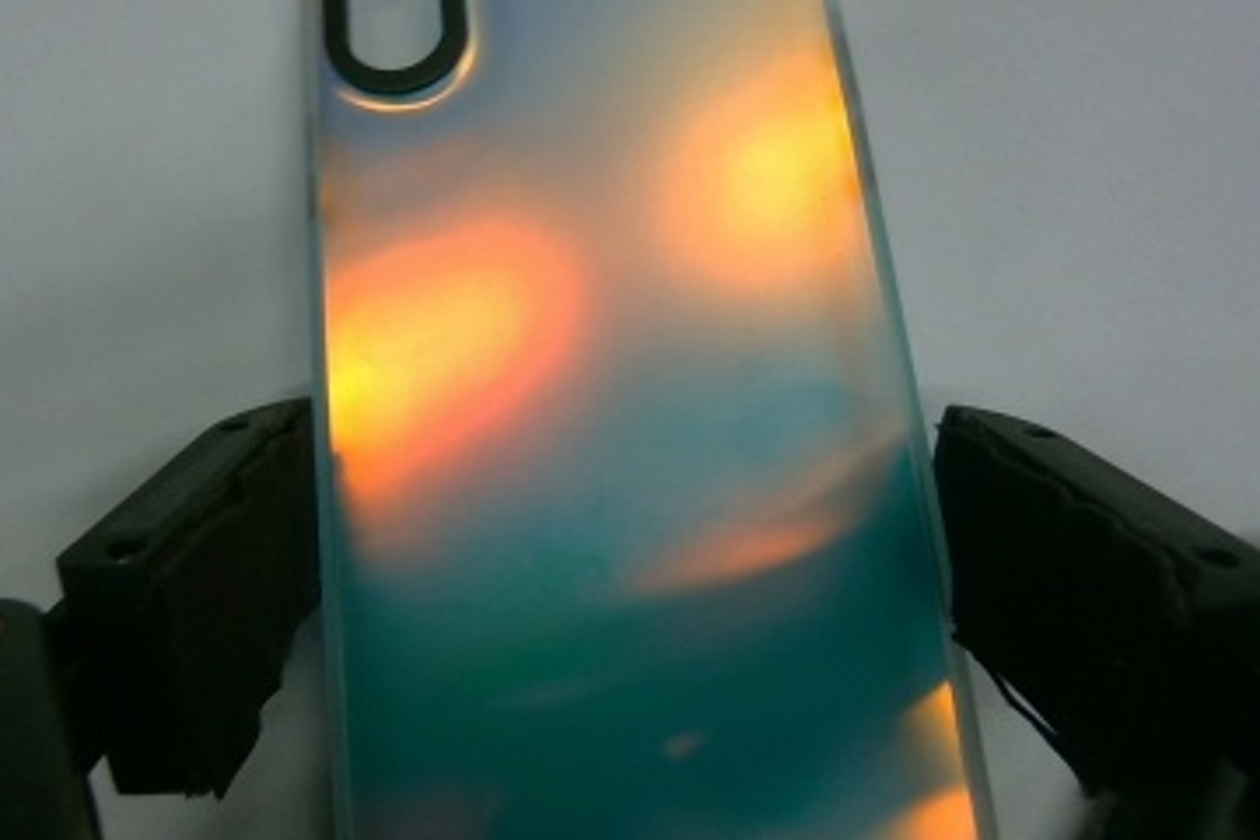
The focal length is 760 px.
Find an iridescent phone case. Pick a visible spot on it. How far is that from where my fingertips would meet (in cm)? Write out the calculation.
Where the fingertips would meet: at (617, 471), depth ~ 11.4 cm
Iridescent phone case: at (617, 435), depth ~ 8.8 cm
Forward = object depth - fingertip depth = 8.8 - 11.4 = -2.6 cm
Right of the fingertips ~ -0.2 cm
Down from the fingertips ~ -0.6 cm
Straight-line distance = sqrt(forward**2 + right**2 + down**2) = sqrt((-2.6)**2 + (-0.2)**2 + (-0.6)**2) = 2.7 cm
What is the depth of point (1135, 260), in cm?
10.8
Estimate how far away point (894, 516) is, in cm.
8.6
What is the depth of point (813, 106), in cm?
9.8
